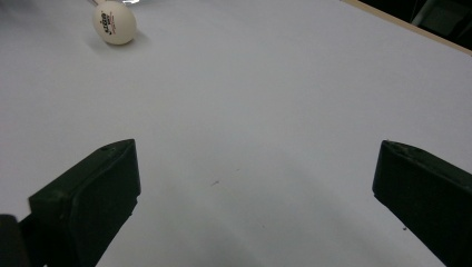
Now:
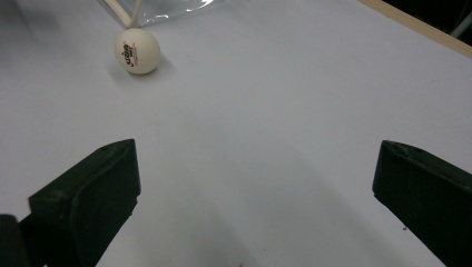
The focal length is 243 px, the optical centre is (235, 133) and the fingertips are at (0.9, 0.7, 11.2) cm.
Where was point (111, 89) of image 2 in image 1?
[92, 59]
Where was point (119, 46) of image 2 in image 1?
[97, 15]
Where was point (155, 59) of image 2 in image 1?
[131, 29]
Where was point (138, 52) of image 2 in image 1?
[115, 20]
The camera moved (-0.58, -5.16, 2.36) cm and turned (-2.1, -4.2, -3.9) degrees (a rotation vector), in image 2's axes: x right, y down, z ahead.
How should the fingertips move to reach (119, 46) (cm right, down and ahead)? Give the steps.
Match in image 1: (97, 15)
Lens distortion: small
Without the rotation = (97, 15) rotated by (2.1, 4.2, 3.9) degrees = (126, 0)
Disparity in y = 0 - 46 = -46 px
Pixels from centre = 0 - 133 = -133 px
Depth = (focal length * move down - pixels from centre * move ahead) / disparity = (243 * (-5.16) - (-133) * 2.36) / (-46) = (-1253.88 - (-313.88)) / (-46) = -940 / (-46) = 20.4 cm
Right of the camera = (x - centre x) * depth / focal length = (119 - 235) * 20.4 / 243 = -9.7 cm
Down from the camera = (y - centre y) * depth / focal length = (46 - 133) * 20.4 / 243 = -7.3 cm
From the fingertips = (right, down, depth) - fingertips = (-9.7, -7.3, 20.4) - (0.9, 0.7, 11.2) = (-10.6, -8.0, 9.2) cm
Between the fingers? no
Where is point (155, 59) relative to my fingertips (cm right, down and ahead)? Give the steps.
Match in image 1: (131, 29)
Lens distortion: small
Without the rotation = (131, 29) rotated by (2.1, 4.2, 3.9) degrees = (157, 15)
Disparity in y = 15 - 59 = -44 px
Pixels from centre = 15 - 133 = -118 px
Depth = (focal length * move down - pixels from centre * move ahead) / disparity = (243 * (-5.16) - (-118) * 2.36) / (-44) = (-1253.88 - (-278.48)) / (-44) = -975.4 / (-44) = 22.2 cm
Right of the camera = (x - centre x) * depth / focal length = (155 - 235) * 22.2 / 243 = -7.3 cm
Down from the camera = (y - centre y) * depth / focal length = (59 - 133) * 22.2 / 243 = -6.8 cm
From the fingertips = (right, down, depth) - fingertips = (-7.3, -6.8, 22.2) - (0.9, 0.7, 11.2) = (-8.2, -7.5, 11.0) cm
Between the fingers? no
